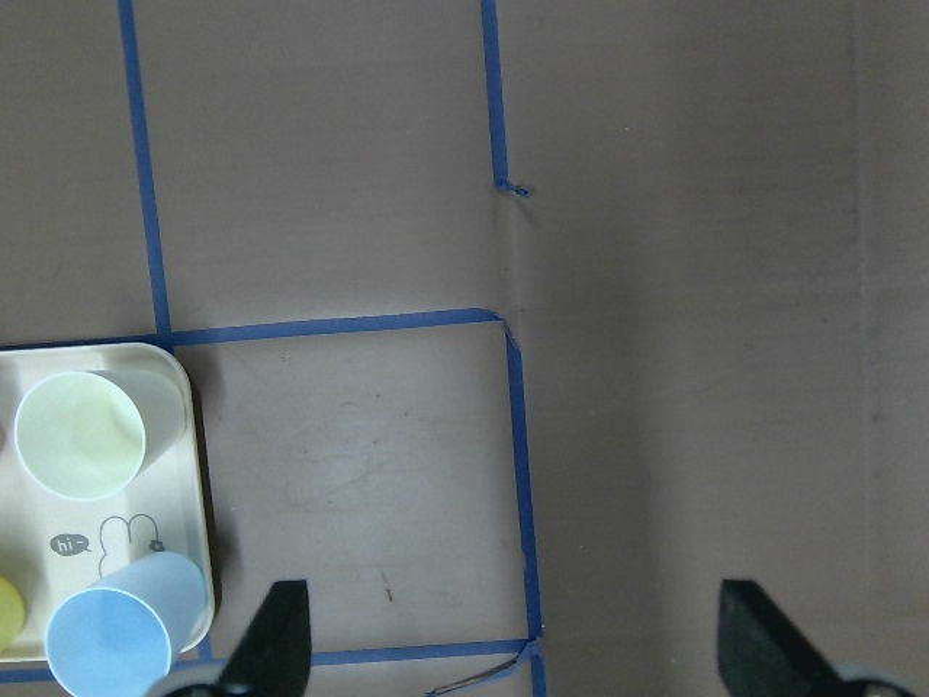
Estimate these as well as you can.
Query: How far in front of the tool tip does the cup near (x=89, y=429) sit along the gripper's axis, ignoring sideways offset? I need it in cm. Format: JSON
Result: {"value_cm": 31.1}
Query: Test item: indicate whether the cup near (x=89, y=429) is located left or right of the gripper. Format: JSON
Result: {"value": "left"}
